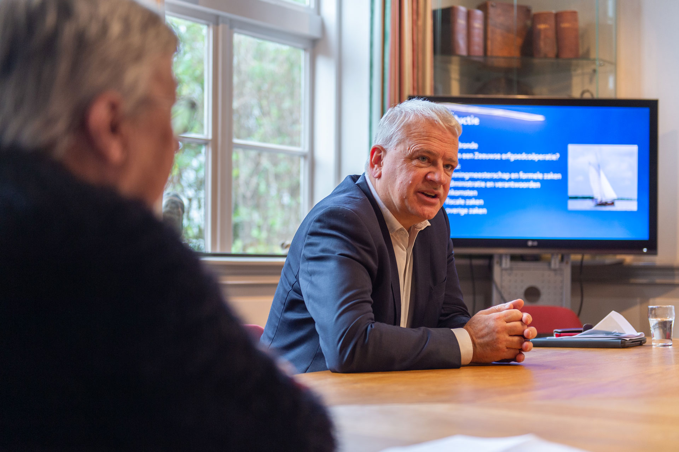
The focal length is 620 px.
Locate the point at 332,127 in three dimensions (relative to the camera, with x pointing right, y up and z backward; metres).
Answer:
(-0.04, 0.58, -3.67)

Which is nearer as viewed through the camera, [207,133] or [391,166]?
[391,166]

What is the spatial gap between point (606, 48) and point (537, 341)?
245cm

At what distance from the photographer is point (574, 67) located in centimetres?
362

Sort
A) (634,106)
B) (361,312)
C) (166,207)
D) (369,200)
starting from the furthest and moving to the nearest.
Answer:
(634,106)
(166,207)
(369,200)
(361,312)

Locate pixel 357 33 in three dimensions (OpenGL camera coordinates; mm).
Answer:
(104, 1121, -3604)

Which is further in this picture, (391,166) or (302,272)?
(391,166)

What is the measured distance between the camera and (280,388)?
1.68 ft

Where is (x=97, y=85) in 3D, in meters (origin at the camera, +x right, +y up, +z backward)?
(-0.20, 0.12, -0.51)

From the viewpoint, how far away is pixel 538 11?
3650mm

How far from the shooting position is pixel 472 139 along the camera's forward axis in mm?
3389

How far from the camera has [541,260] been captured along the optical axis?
360 cm

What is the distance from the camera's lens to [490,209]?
3.37 meters

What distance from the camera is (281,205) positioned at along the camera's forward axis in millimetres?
3598

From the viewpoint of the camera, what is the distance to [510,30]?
142 inches

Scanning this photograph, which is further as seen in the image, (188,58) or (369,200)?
(188,58)

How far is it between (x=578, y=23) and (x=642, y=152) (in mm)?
844

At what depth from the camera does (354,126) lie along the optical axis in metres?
3.61

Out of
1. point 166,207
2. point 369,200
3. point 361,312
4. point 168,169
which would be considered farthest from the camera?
point 166,207

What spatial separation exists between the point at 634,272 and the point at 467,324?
2.61 metres

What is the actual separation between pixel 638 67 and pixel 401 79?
1.43 m

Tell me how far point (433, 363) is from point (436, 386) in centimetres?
24

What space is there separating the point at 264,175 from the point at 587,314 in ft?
6.96
